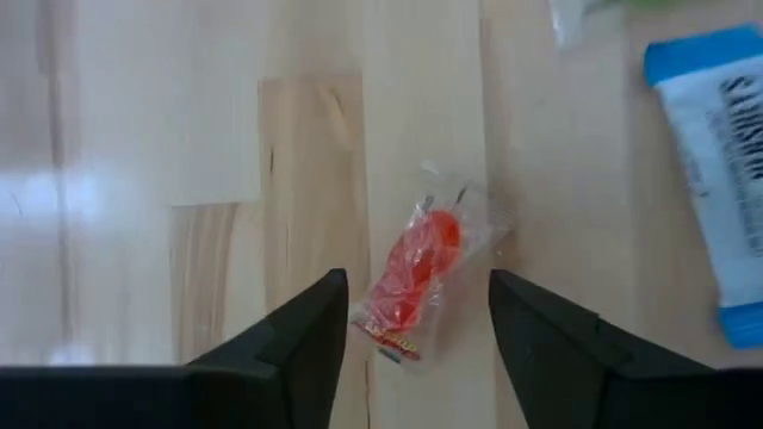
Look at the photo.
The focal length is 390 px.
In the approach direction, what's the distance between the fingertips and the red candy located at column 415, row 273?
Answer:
1.0 inches.
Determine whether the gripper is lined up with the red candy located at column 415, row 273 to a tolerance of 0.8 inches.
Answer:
Yes.
